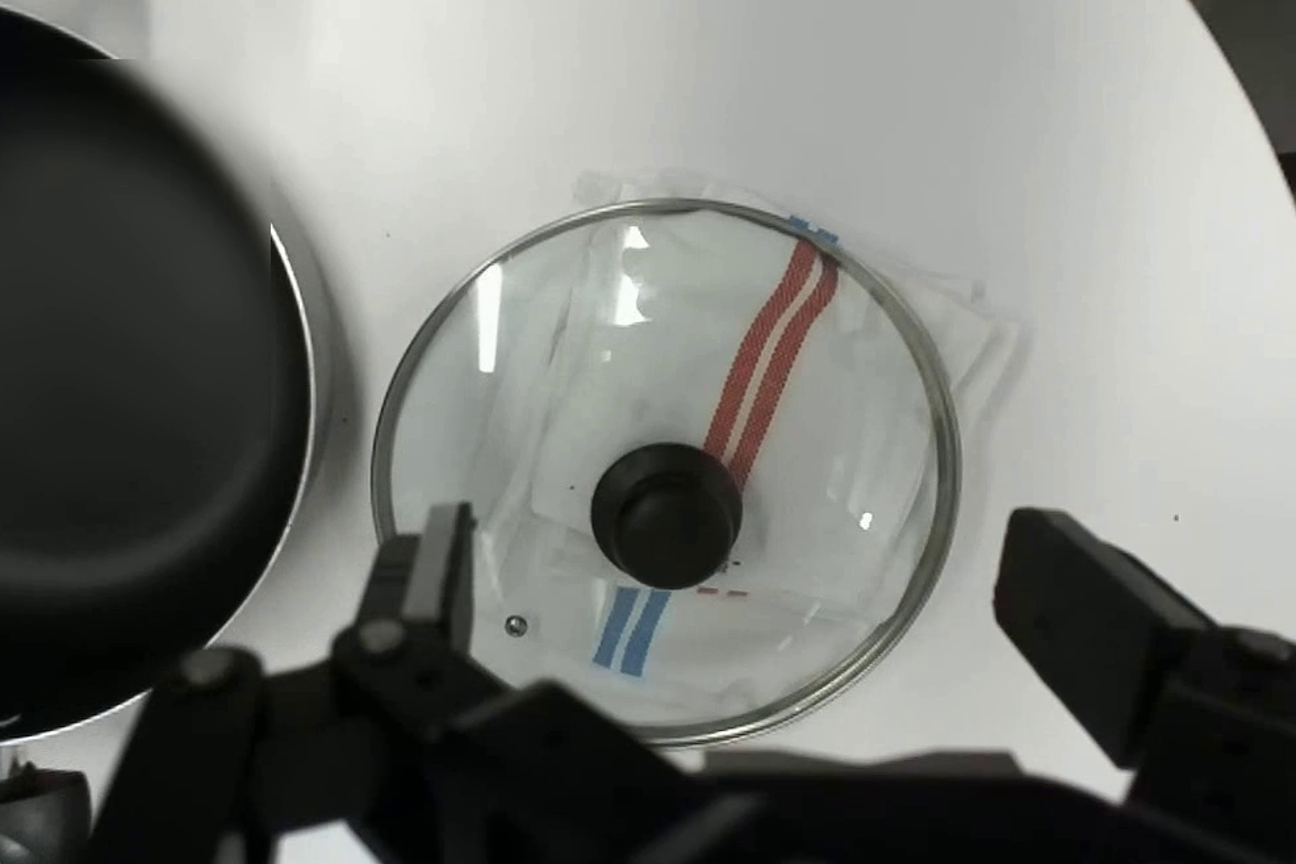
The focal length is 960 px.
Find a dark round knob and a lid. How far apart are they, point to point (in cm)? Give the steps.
Dark round knob: at (669, 499), depth ≈ 38.4 cm
Lid: at (669, 391), depth ≈ 40.9 cm
Difference in the image plane ≈ 4.4 cm
Depth difference = 40.9 − 38.4 = 2.5 cm
Distance = √(difference in the image plane² + depth difference²) = √(4.4² + 2.5²) = 5.1 cm
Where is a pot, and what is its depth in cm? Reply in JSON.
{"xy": [15, 384], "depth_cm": 41.3}
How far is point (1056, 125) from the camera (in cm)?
42.3
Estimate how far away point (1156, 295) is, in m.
0.44
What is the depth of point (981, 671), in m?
0.47
